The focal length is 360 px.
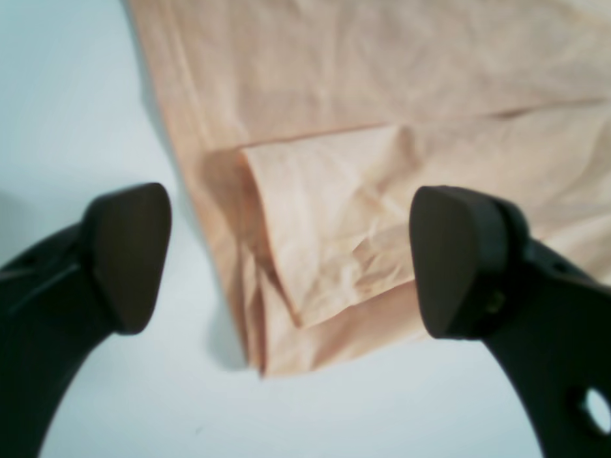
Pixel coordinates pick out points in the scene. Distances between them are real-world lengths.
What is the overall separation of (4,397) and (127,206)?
43 mm

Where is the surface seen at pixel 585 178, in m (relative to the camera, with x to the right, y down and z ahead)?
(0.164, -0.030, 0.210)

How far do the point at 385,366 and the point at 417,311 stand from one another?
35mm

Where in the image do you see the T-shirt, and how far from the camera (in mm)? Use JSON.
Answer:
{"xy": [328, 243], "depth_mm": 189}

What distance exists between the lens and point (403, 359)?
195mm

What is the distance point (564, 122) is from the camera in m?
0.206

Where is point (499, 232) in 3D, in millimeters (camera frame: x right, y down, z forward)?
(38, 1, 71)

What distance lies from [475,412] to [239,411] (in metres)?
0.133

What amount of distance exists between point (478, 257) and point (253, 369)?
5.80 inches

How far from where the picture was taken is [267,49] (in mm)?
188

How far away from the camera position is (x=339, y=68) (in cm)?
19.3

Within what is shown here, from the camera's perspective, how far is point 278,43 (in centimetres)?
18.9

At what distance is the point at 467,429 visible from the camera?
20.0 cm

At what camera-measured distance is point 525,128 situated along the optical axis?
0.203m

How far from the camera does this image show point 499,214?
0.073 metres
